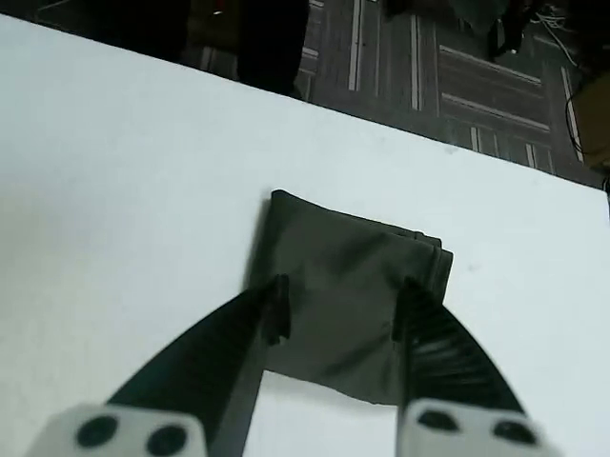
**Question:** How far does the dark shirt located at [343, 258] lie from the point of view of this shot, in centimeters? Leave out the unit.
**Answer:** 37.5

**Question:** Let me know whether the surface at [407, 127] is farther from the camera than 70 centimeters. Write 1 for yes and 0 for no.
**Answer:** 1

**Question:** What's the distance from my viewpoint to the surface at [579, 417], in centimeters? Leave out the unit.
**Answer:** 40.7

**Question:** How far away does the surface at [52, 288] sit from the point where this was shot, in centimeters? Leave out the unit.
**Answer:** 31.9

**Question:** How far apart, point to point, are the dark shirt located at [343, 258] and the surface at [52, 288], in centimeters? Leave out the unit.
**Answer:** 22.6

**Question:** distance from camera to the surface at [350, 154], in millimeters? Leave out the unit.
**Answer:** 440

